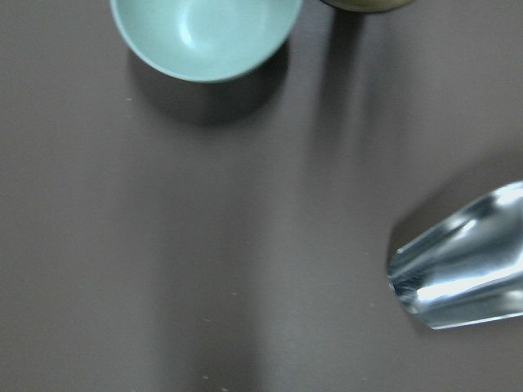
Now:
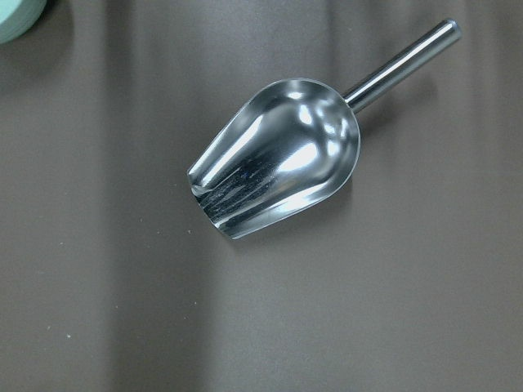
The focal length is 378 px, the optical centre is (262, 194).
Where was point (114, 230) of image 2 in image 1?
[294, 291]
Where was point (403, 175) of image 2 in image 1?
out of view
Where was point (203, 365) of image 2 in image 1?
out of view
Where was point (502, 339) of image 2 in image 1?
out of view
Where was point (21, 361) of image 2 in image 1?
out of view
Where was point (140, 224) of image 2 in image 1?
[323, 290]
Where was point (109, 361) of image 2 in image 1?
out of view
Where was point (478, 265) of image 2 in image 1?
out of view
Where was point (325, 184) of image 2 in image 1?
out of view
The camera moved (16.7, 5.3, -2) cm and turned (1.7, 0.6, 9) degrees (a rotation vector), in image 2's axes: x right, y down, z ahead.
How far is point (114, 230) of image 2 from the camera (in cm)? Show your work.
Match in image 1: (294, 291)
Lens distortion: small
Corrected for the turn = (294, 291) rotated by (-1.7, -0.6, -9) degrees = (306, 297)
Disparity in x = 306 - 114 = 192 px
Pixels from centre = 306 - 262 = 44 px
Depth = (focal length * move right - pixels from centre * move ahead) / disparity = (378 * 16.7 - 44 * (-2)) / 192 = (6312.6 - (-88)) / 192 = 6400.6 / 192 = 33.3 cm
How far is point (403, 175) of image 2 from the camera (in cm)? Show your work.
Match in image 1: out of view, so can't triangulate
Depth by eye ≈ 32.2 cm
